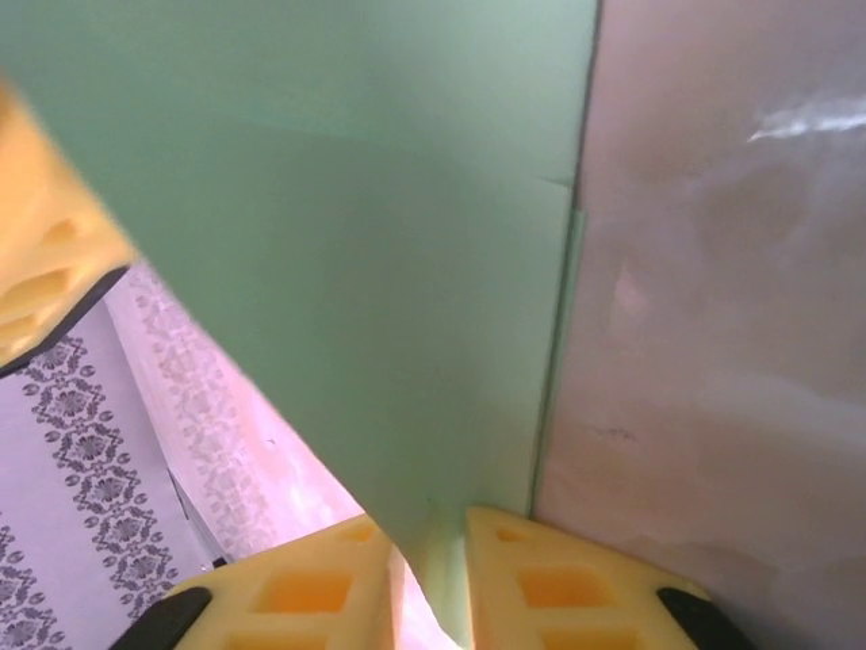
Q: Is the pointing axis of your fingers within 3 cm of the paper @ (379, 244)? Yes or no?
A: No.
